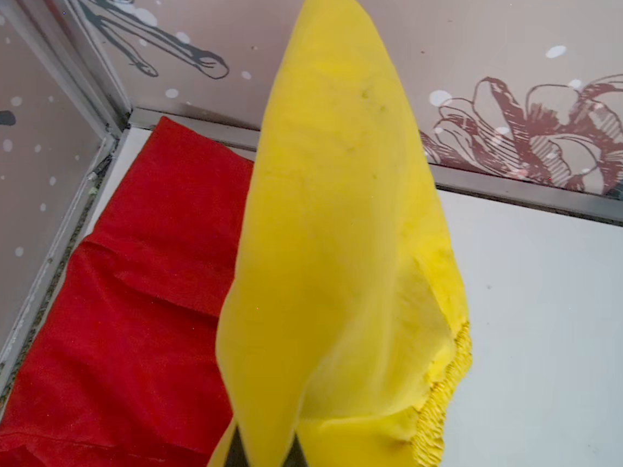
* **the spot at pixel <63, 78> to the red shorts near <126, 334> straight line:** 26 centimeters.
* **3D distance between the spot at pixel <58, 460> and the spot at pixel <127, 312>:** 11 centimeters.
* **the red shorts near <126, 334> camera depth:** 28 centimeters.
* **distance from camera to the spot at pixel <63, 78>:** 35 centimeters.
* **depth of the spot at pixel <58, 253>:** 39 centimeters.
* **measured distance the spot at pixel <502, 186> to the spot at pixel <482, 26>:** 18 centimeters.
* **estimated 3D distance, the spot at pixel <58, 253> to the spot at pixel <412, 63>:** 41 centimeters.
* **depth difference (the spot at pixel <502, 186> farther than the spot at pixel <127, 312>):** 13 centimeters.
